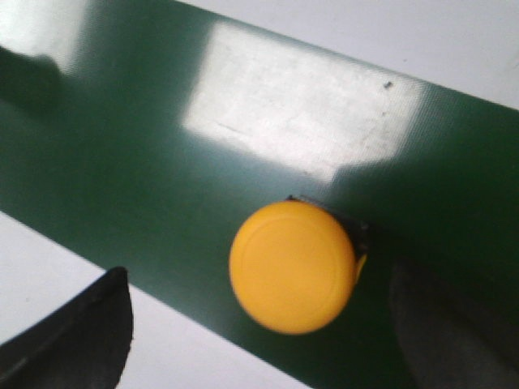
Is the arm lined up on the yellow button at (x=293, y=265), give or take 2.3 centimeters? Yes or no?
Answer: yes
